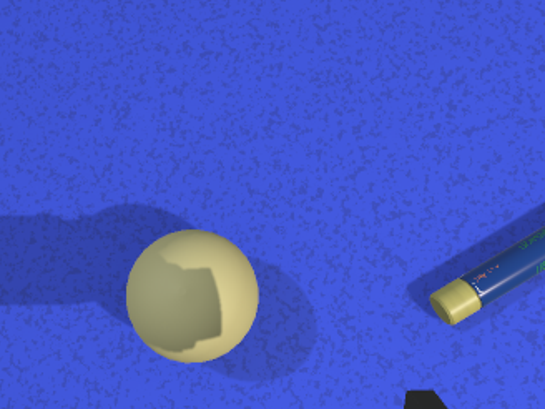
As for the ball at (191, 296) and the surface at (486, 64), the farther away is the surface at (486, 64).
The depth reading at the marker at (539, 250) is 23 centimeters.
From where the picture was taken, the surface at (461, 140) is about 25 centimeters away.
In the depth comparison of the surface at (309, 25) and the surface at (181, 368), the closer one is the surface at (181, 368).
